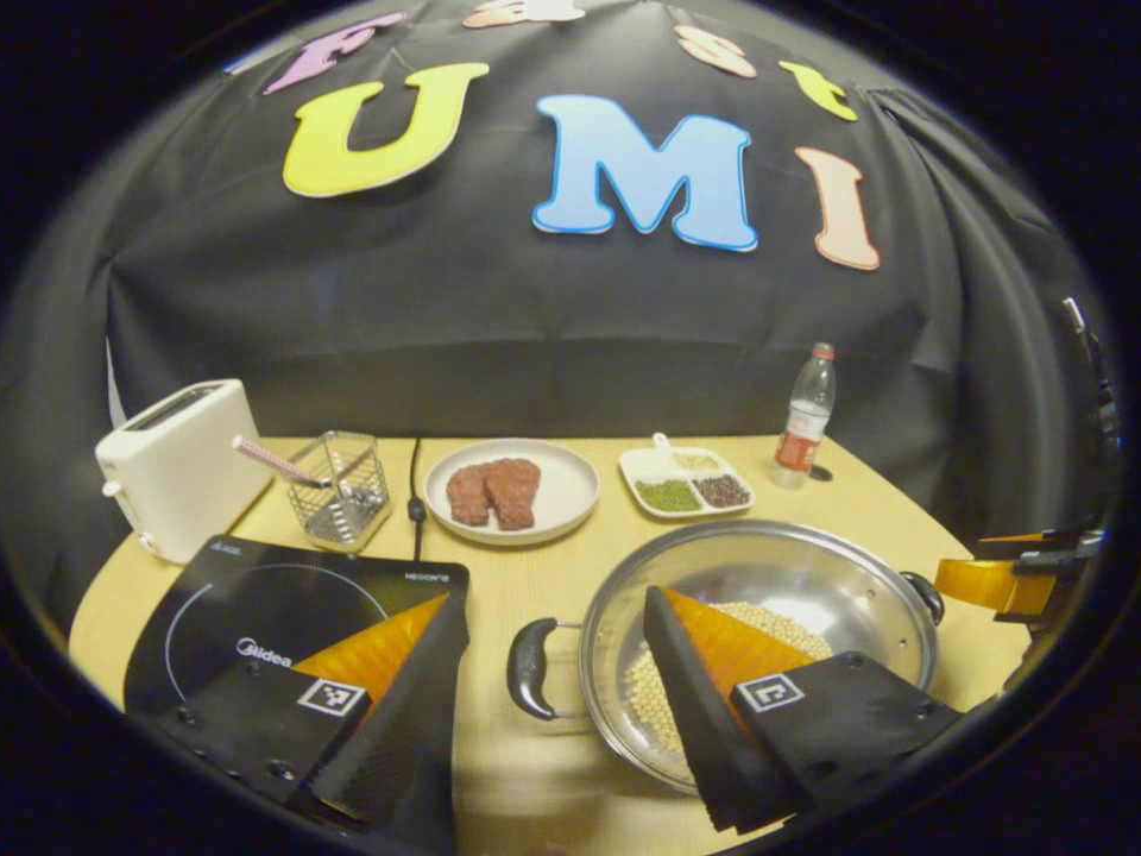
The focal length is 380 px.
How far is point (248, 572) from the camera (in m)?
0.240
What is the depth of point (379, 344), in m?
0.544
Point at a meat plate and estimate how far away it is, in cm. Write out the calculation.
Pixel: (565, 501)
Edges: (423, 492), (598, 492)
Apparent size = 598 - 423 = 175 px
True size ≈ 21.6 cm
Depth = focal length * true size / apparent size = 380 * 21.6 / 175 = 46.9 cm
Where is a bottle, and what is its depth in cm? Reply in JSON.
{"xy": [813, 394], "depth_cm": 43.0}
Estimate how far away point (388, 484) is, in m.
0.489
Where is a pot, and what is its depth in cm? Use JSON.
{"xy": [781, 566], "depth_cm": 28.5}
